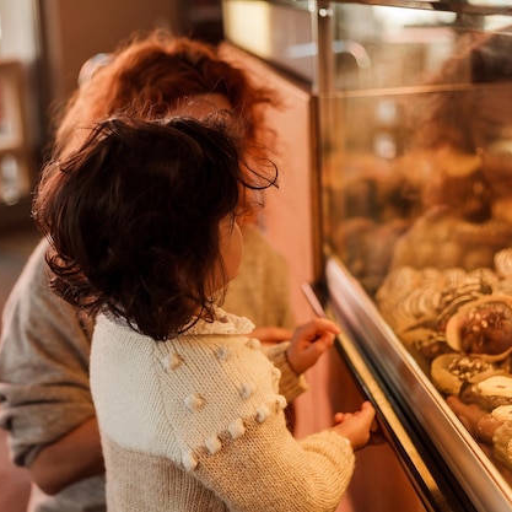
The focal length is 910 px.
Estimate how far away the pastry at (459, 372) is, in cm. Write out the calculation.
Edges: (430, 372), (496, 372)
Physical span ≈ 9.8 cm
Span in pixels = 496 - 430 = 66 px
Distance from the camera = focal length · physical span / span in pixels = 910 · 9.8 / 66 = 135.1 cm
